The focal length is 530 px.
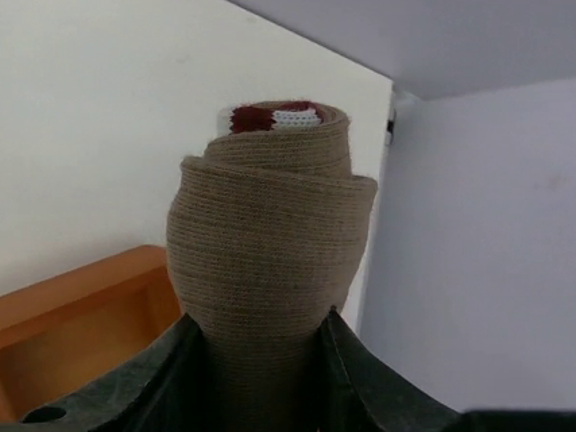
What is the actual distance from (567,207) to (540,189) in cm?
2.0

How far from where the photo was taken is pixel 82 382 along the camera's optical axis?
242 mm

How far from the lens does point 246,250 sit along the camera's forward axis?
0.341 feet

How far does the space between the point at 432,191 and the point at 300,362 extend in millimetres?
298

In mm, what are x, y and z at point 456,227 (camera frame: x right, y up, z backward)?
(114, -8, -360)

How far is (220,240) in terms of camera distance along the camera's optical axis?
0.347ft

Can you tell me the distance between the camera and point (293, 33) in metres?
0.314

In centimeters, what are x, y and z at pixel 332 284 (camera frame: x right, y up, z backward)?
(0.9, -1.4, -11.0)

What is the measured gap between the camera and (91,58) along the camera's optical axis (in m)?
0.243

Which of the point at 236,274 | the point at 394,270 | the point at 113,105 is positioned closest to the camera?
the point at 236,274

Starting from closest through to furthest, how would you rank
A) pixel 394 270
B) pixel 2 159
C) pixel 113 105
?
1. pixel 2 159
2. pixel 113 105
3. pixel 394 270

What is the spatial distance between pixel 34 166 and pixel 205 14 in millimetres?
117

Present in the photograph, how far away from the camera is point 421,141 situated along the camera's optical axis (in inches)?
15.54

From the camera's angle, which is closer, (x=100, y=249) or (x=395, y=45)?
(x=100, y=249)

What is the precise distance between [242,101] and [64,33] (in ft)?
0.315

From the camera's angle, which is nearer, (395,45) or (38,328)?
(38,328)

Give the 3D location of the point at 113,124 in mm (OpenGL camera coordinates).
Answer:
(-82, 43, -252)

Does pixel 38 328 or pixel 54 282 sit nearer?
pixel 38 328

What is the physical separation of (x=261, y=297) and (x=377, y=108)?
0.920ft

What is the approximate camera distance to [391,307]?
39.0 cm

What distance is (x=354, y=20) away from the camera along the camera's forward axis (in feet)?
0.944

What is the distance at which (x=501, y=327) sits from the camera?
324mm

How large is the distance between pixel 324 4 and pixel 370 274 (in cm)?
20.7
